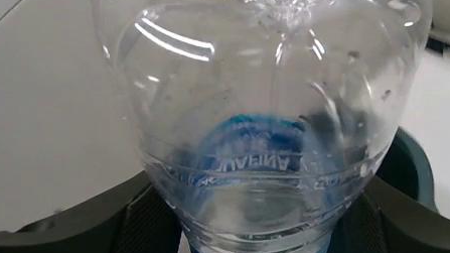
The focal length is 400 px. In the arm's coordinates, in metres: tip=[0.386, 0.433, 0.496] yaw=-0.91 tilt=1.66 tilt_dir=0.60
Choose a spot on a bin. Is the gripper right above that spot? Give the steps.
Bin: pixel (411, 165)
Where the gripper would land: below the image
Error right in the image ≈ 0.003 m
Error up in the image ≈ 0.146 m
Image right, in the arm's axes = (cos(yaw), sin(yaw)) = (cos(-0.91), sin(-0.91)) = (0.614, -0.790)
Image up, in the arm's axes = (-sin(yaw), cos(yaw)) = (0.790, 0.614)
Move = error right * image right + error up * image up = 0.003 * (0.614, -0.790) + 0.146 * (0.790, 0.614) = (0.117, 0.087) m
Goal = tip + move = (0.386, 0.433) + (0.117, 0.087) = (0.503, 0.520) m
Length of the move = sqrt(0.117^2 + 0.087^2) = 0.146 m
Lined up (within 0.02 m)? 0.146 >= 0.02, so no
